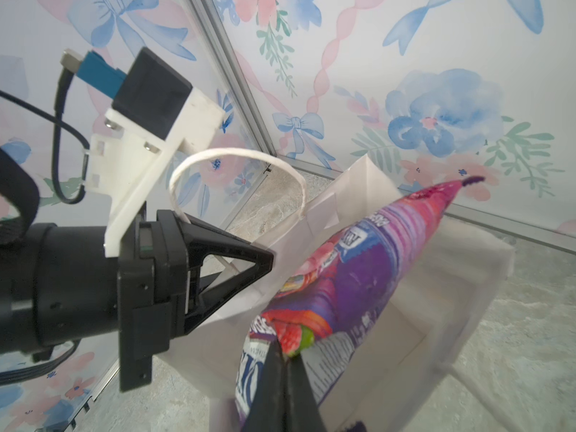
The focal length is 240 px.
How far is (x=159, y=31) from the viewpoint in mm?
414

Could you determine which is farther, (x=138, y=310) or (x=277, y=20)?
(x=277, y=20)

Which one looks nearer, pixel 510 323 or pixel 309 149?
pixel 510 323

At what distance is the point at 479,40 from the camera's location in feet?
0.908

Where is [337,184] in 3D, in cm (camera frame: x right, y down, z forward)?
(4.1, -2.5, 20.7)

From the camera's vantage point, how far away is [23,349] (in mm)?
111

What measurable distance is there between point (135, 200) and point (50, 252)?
0.045m

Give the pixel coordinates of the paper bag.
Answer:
(462, 284)

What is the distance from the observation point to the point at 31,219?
4.19 inches

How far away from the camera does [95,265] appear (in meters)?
0.122

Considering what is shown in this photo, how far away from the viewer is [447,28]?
28.4 cm

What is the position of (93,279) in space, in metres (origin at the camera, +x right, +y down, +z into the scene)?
(-0.097, 0.030, 0.119)

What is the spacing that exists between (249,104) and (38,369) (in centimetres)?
54.8

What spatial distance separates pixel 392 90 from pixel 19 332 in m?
0.448

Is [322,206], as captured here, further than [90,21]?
No

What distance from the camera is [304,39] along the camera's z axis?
1.290 ft

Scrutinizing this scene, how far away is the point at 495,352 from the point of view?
0.315 meters

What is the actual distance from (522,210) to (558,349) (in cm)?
18.8
